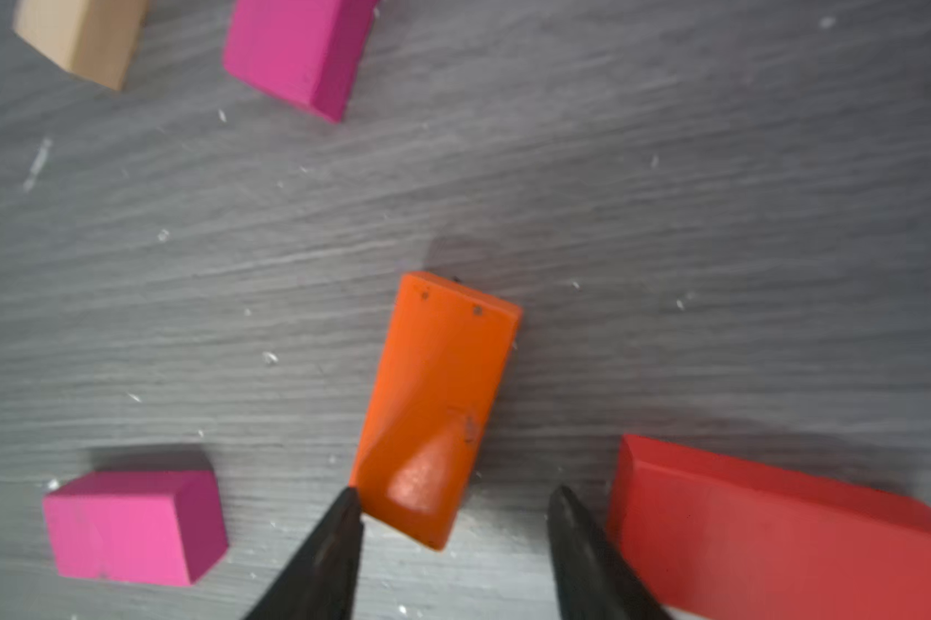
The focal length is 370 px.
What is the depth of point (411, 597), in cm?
11.2
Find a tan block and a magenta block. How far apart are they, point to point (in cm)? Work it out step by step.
Tan block: at (84, 14), depth ≈ 10.4 cm
Magenta block: at (131, 525), depth ≈ 11.7 cm
Gap in the image plane ≈ 14.2 cm
Depth gap = 11.7 - 10.4 = 1.3 cm
Distance = √(gap in the image plane² + depth gap²) = √(14.2² + 1.3²) = 14.3 cm
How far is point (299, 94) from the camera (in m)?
0.089
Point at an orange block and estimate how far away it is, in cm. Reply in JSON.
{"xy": [433, 410], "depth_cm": 8.6}
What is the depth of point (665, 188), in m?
0.086
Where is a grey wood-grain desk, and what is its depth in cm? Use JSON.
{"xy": [697, 187], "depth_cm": 8.4}
